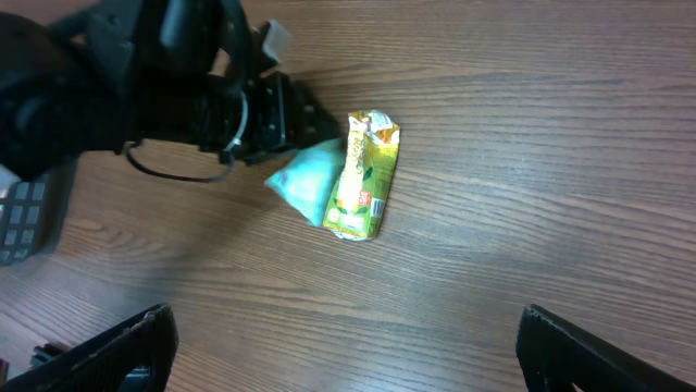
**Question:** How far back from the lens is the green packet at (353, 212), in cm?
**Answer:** 37.0

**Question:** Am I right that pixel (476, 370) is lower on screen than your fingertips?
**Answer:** yes

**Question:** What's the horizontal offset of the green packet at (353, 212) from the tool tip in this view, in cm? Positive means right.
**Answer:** +0.8

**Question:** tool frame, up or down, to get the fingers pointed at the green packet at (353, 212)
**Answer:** down

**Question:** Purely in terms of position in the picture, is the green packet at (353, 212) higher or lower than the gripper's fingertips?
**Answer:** higher

